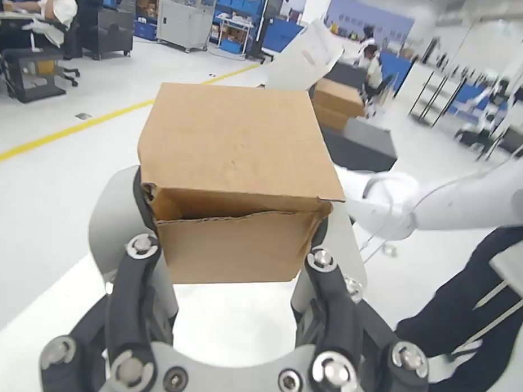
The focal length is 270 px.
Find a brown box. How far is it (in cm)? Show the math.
Location: (240, 183)
Opposite edges: (142, 184), (338, 179)
Size in the image = sqrt((338 - 142)**2 + (184 - 179)**2) = 196 px
True size ~ 7.3 cm
Depth = focal length * true size / size in the image = 270 * 7.3 / 196 = 10.1 cm
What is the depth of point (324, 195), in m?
0.097
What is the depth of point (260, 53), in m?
6.813
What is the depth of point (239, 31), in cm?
665.9
